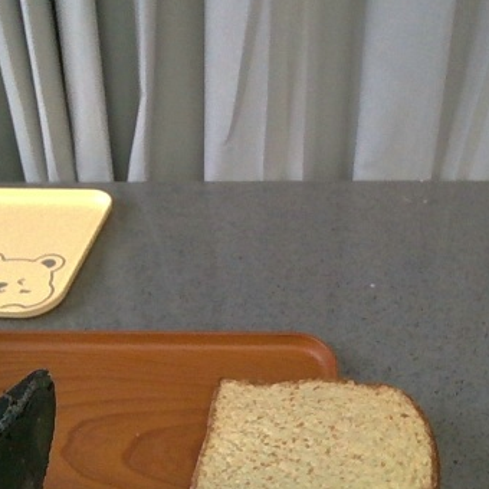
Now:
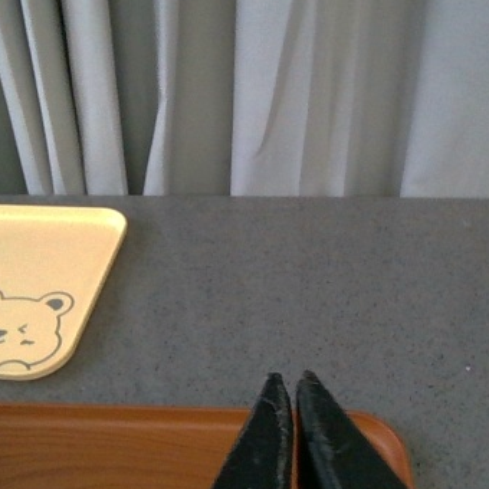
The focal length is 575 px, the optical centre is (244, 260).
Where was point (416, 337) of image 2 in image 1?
[355, 284]
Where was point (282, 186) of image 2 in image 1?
[249, 171]
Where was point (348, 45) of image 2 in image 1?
[299, 46]
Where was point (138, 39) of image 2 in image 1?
[122, 43]
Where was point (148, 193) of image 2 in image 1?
[132, 179]
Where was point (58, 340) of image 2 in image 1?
[51, 289]
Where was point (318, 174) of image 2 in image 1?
[279, 160]
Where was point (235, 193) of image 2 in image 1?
[207, 178]
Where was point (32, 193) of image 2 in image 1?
[29, 180]
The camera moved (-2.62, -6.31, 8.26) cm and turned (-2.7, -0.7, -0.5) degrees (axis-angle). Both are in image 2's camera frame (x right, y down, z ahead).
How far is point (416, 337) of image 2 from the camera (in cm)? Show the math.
In image 1: (355, 284)
Lens distortion: small
Corrected for the turn = (355, 284) rotated by (2.7, 0.7, 0.5) degrees = (362, 258)
Disparity in y = 258 - 337 = -79 px
Pixels from centre = 258 - 260 = -2 px
Depth = (focal length * move down - pixels from centre * move ahead) / disparity = (575 * (-6.31) - (-2) * 8.26) / (-79) = (-3628.25 - (-16.52)) / (-79) = -3611.73 / (-79) = 45.7 cm
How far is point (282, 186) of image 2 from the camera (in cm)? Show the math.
In image 1: (249, 171)
Lens distortion: small
Corrected for the turn = (249, 171) rotated by (2.7, 0.7, 0.5) degrees = (257, 143)
Disparity in y = 143 - 186 = -43 px
Pixels from centre = 143 - 260 = -117 px
Depth = (focal length * move down - pixels from centre * move ahead) / disparity = (575 * (-6.31) - (-117) * 8.26) / (-43) = (-3628.25 - (-966.42)) / (-43) = -2661.83 / (-43) = 61.9 cm
